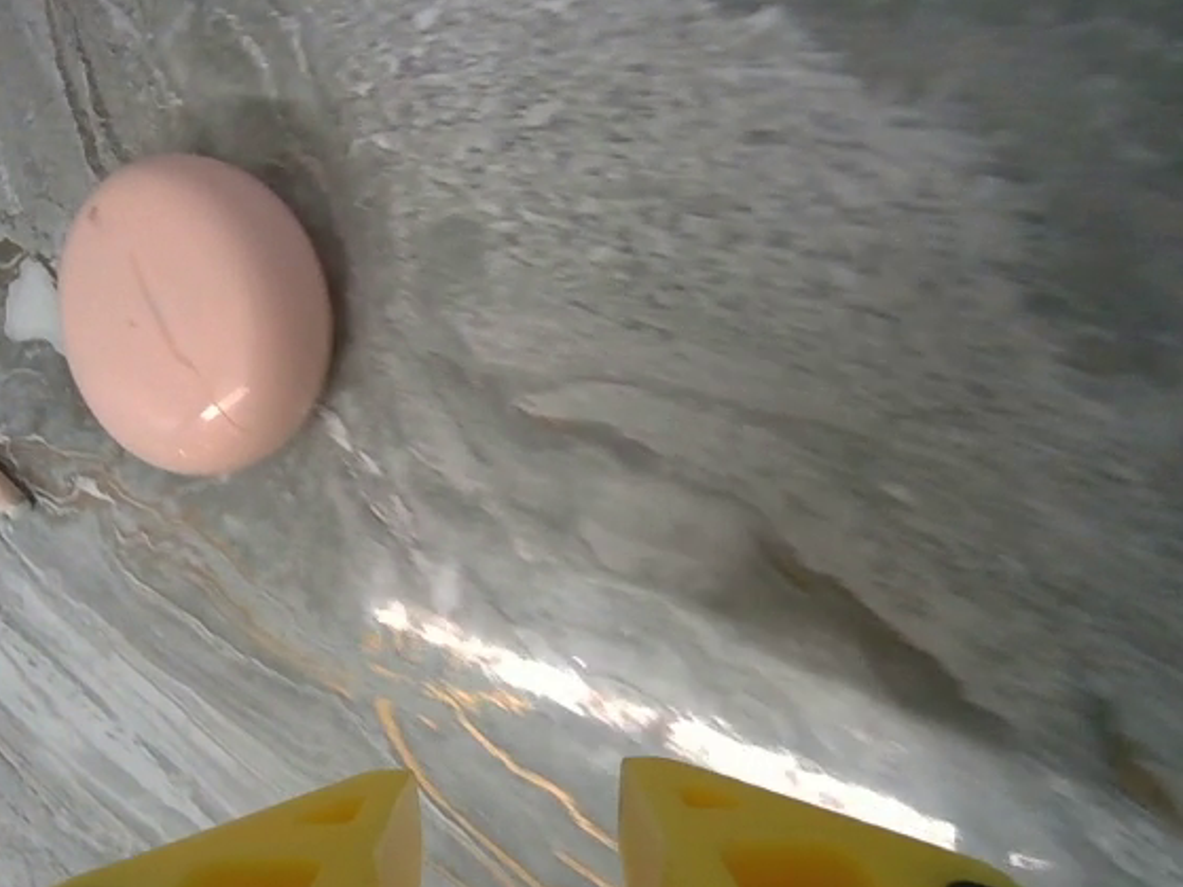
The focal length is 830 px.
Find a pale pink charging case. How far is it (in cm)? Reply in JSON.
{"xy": [193, 286], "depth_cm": 11.9}
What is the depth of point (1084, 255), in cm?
8.7
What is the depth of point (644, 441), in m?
0.11
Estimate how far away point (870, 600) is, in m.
0.10
